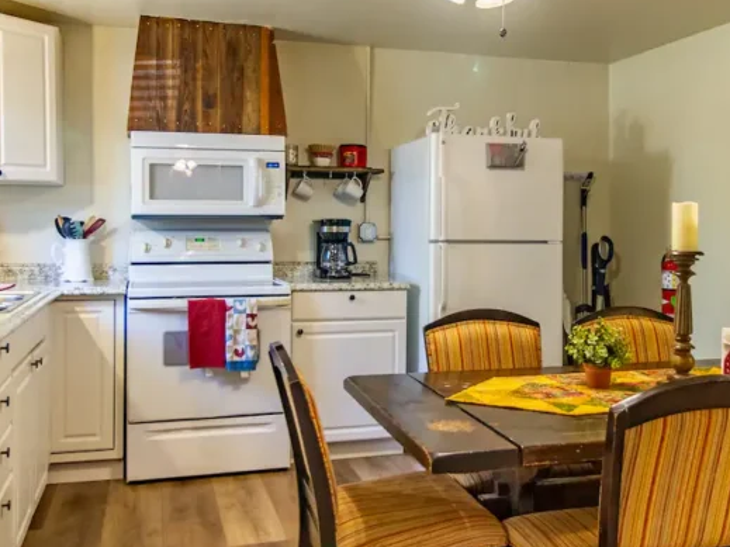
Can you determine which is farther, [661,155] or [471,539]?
[661,155]

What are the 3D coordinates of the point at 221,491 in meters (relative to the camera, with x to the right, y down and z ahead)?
(-0.64, 0.98, 3.69)

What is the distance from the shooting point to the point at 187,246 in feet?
13.3

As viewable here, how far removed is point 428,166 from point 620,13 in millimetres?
1186

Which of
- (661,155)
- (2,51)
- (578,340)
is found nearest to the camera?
(578,340)

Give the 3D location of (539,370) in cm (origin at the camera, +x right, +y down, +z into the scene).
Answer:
(57, 31, 257)

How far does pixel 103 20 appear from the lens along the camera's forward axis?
4106 millimetres

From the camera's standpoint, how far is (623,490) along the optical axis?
1.59 meters

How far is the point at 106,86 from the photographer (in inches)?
168

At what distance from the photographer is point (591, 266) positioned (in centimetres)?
489

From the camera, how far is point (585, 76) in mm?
4923

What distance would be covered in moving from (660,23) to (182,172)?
2509mm

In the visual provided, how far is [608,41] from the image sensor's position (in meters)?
4.33

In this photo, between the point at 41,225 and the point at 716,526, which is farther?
the point at 41,225

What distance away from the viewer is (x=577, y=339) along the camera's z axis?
2323 millimetres

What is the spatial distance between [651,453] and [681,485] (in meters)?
0.12

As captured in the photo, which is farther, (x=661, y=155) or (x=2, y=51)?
(x=661, y=155)

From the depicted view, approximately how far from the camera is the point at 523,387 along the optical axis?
2.30 meters

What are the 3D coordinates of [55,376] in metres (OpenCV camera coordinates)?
(-1.39, 0.46, 3.71)

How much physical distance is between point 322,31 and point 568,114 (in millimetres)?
1673

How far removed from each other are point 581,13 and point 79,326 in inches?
110

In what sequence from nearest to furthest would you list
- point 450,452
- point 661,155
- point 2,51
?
point 450,452 → point 2,51 → point 661,155

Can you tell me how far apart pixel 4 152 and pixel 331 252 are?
170 cm
